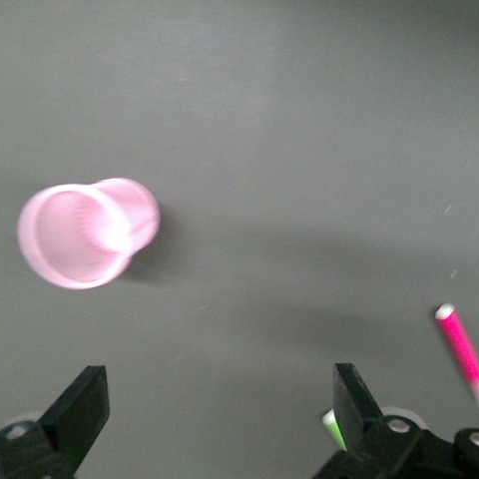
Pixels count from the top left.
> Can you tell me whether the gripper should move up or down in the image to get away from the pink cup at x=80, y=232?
Down.
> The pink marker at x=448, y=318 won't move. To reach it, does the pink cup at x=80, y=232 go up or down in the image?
Down.
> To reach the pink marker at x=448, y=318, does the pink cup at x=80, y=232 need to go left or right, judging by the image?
Right.
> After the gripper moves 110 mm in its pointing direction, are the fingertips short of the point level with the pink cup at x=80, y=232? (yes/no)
Yes.
